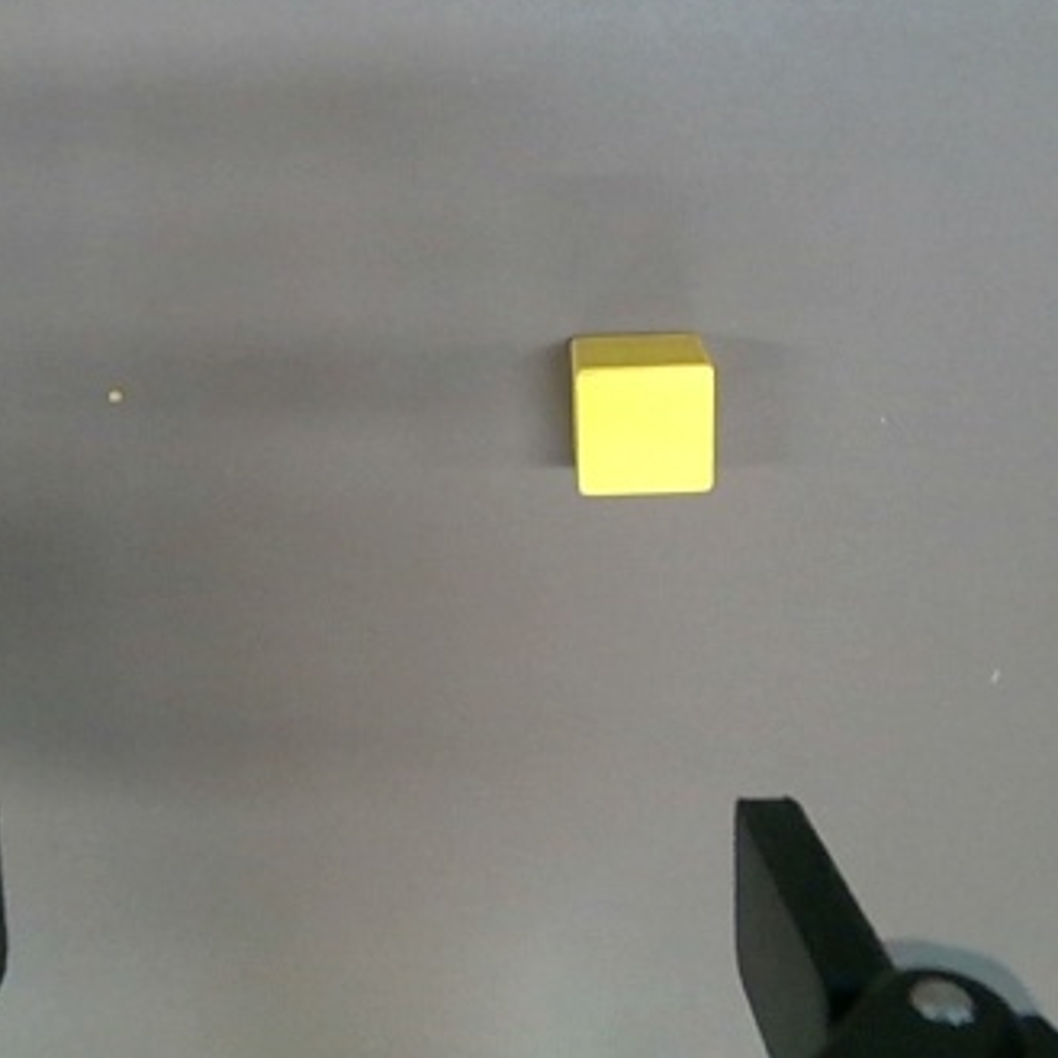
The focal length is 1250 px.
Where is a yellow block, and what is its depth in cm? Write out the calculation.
Location: (641, 419)
Edges: (640, 332), (647, 493)
Apparent size = √((647 − 640)² + (493 − 332)²) = 161 px
Actual size ≈ 6.2 cm
Depth = focal length × actual size / apparent size = 1250 × 6.2 / 161 = 48.1 cm
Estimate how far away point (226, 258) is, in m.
0.49
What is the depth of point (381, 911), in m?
0.58
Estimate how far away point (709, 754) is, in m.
0.55
